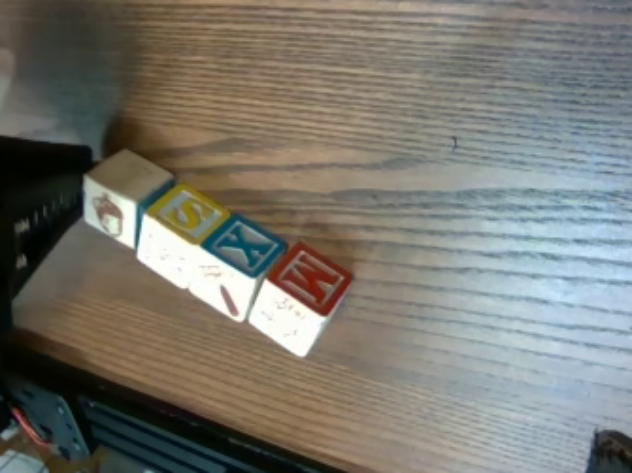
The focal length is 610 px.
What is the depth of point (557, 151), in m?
0.194
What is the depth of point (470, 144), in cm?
20.8
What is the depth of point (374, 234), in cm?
24.9
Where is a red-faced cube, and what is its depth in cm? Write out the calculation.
Pixel: (304, 287)
Edge pixels: (271, 338), (326, 257)
Size in pixels = sqrt((326 - 271)**2 + (338 - 257)**2) = 98 px
Actual size ~ 4.3 cm
Distance from the camera = focal length * actual size / size in pixels = 610 * 4.3 / 98 = 26.8 cm
